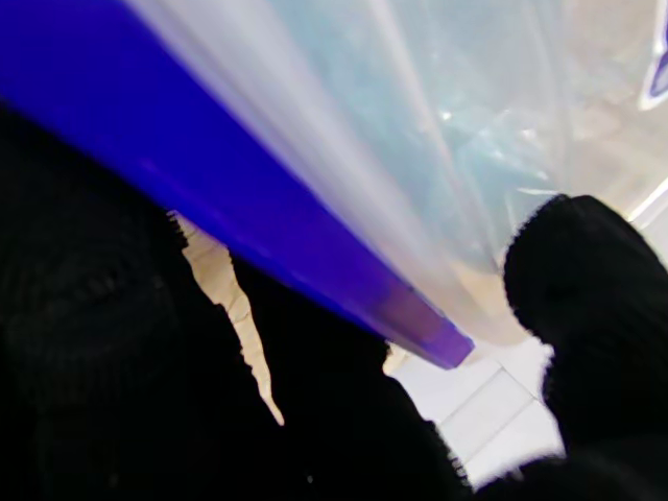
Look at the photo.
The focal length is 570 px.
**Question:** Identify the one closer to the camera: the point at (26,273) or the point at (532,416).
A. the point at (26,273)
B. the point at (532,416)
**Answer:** A.

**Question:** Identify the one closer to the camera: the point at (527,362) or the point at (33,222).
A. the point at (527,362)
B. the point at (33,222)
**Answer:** B.

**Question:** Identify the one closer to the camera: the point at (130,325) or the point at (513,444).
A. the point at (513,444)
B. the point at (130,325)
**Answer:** B.

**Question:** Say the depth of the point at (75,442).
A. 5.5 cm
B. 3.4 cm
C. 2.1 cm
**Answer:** A.

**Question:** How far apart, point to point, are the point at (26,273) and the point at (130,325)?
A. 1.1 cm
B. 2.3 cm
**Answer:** A.

